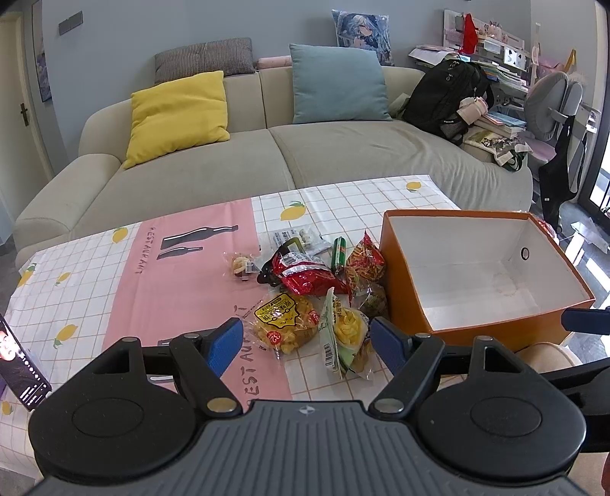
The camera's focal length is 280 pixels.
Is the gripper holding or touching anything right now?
No, nothing that can be seen
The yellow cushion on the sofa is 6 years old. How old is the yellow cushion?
6 years old
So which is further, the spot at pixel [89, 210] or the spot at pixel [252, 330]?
The spot at pixel [89, 210]
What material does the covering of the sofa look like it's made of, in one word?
Fabric
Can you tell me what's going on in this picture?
A black robot with two arms faces a table holding a pile of packaged snacks and an open orange box, with a sofa and cluttered desk behind.
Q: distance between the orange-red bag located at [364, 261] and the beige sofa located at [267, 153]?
~665 mm
